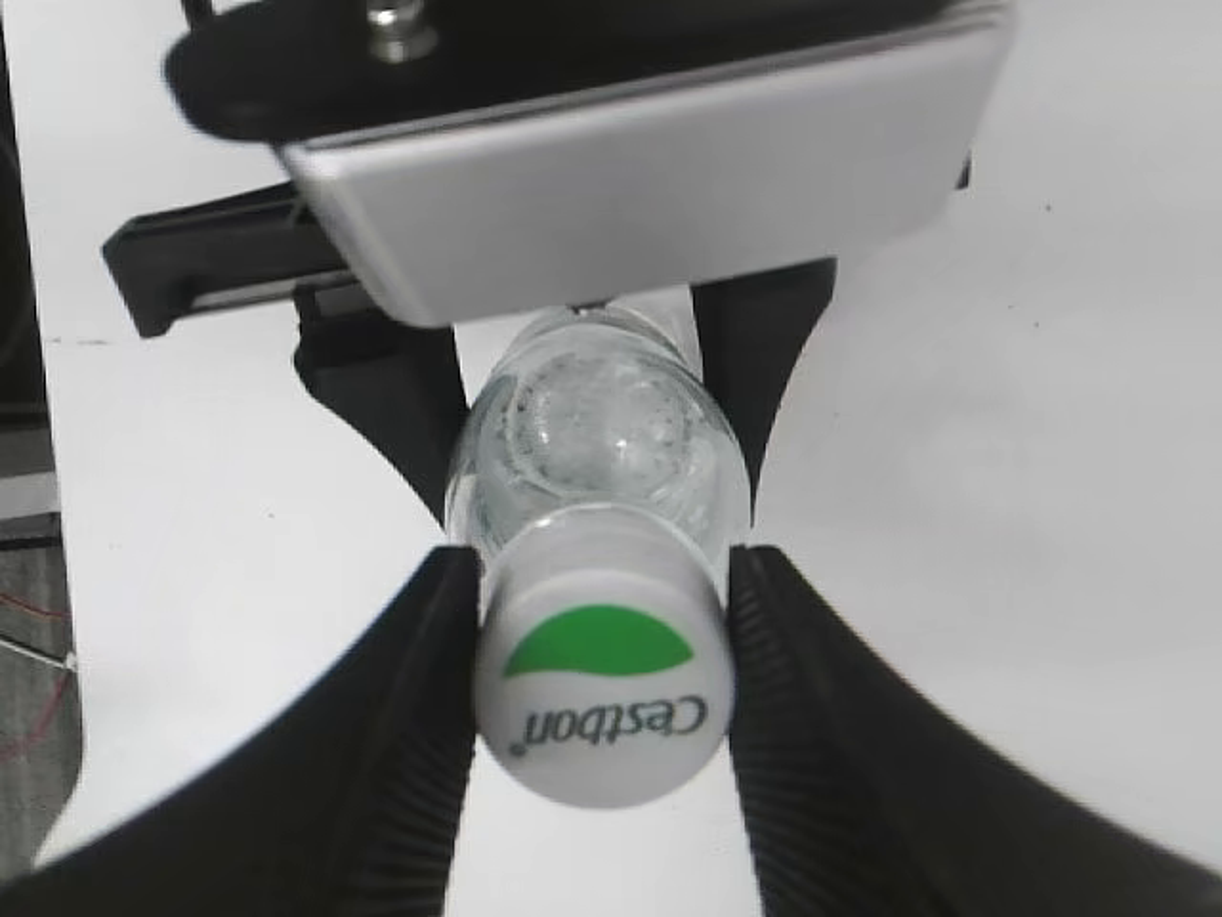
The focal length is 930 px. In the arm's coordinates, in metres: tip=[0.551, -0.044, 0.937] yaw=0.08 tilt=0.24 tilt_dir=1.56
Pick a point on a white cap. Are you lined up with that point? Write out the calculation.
White cap: pixel (600, 688)
Going straight down, the gripper lands at: (606, 620)
Offset right in the picture ≈ -0.001 m
Offset up in the picture ≈ -0.001 m
Picture right, in the arm's axes = (cos(yaw), sin(yaw)) = (cos(0.08), sin(0.08)) = (0.997, 0.080)
Picture up, in the arm's axes = (-sin(yaw), cos(yaw)) = (-0.080, 0.997)
Move = offset right * picture right + offset up * picture up = -0.001 * (0.997, 0.080) + (-0.001) * (-0.080, 0.997) = (-0.001, -0.001) m
Goal = tip + move = (0.551, -0.044) + (-0.001, -0.001) = (0.550, -0.045) m
Length of the move = sqrt((-0.001)^2 + (-0.001)^2) = 0.001 m
Lined up (within 0.02 m)? 0.001 < 0.02, so yes
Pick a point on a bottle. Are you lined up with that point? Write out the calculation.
Bottle: pixel (600, 430)
Going straight down, the gripper lands at: (606, 620)
Offset right in the picture ≈ 0.000 m
Offset up in the picture ≈ 0.017 m
Picture right, in the arm's axes = (cos(yaw), sin(yaw)) = (cos(0.08), sin(0.08)) = (0.997, 0.080)
Picture up, in the arm's axes = (-sin(yaw), cos(yaw)) = (-0.080, 0.997)
Move = offset right * picture right + offset up * picture up = 0.000 * (0.997, 0.080) + 0.017 * (-0.080, 0.997) = (-0.001, 0.017) m
Goal = tip + move = (0.551, -0.044) + (-0.001, 0.017) = (0.550, -0.027) m
Length of the move = sqrt((-0.001)^2 + 0.017^2) = 0.017 m
Lined up (within 0.02 m)? 0.017 < 0.02, so yes
